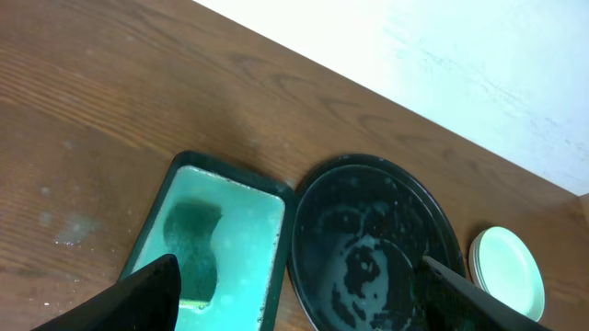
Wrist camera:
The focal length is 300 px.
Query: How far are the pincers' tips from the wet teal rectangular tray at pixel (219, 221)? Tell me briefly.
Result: 347 millimetres, roughly.
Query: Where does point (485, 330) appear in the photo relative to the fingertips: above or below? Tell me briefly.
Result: In the photo, point (485, 330) is below the fingertips.
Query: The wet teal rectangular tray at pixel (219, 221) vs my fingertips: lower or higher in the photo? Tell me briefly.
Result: In the photo, the wet teal rectangular tray at pixel (219, 221) appears higher than the fingertips.
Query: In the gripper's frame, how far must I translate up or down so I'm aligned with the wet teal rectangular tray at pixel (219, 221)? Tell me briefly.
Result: Go 184 millimetres down.
